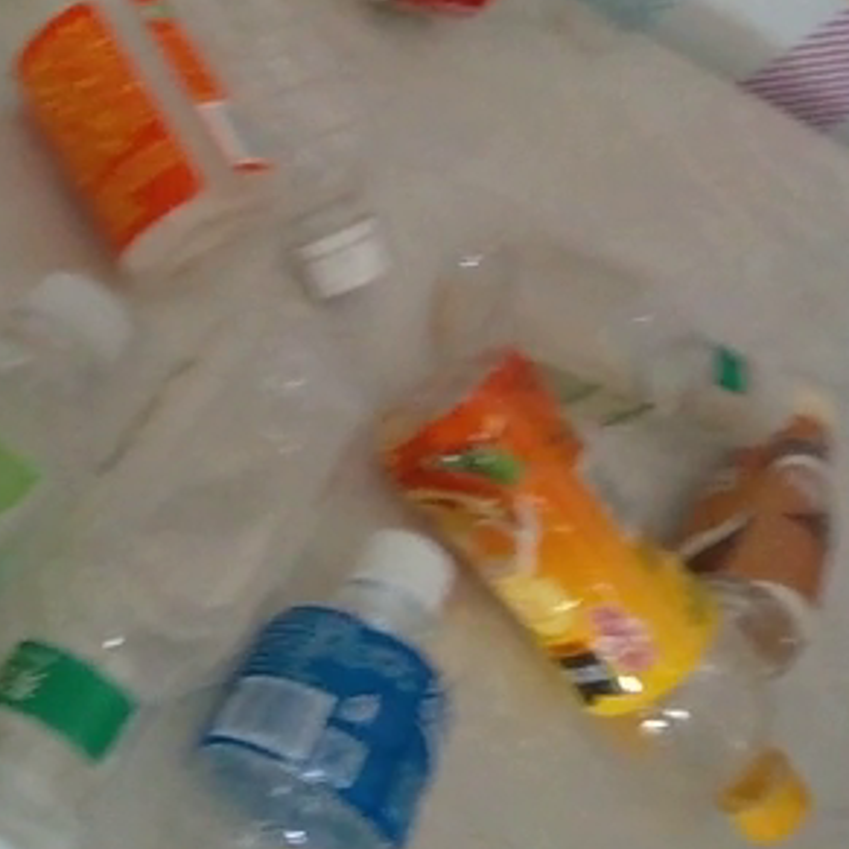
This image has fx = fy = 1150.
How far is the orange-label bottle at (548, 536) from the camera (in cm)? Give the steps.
Real span: about 12.4 cm
Edge pixels: (450, 406), (667, 692)
Span in the image = sqrt((667 - 450)^2 + (692 - 406)^2) = 359 px
Depth = focal length * real span / span in the image = 1150 * 12.4 / 359 = 39.7 cm
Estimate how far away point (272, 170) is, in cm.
37.7
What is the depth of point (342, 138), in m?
0.408
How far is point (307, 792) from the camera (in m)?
0.298
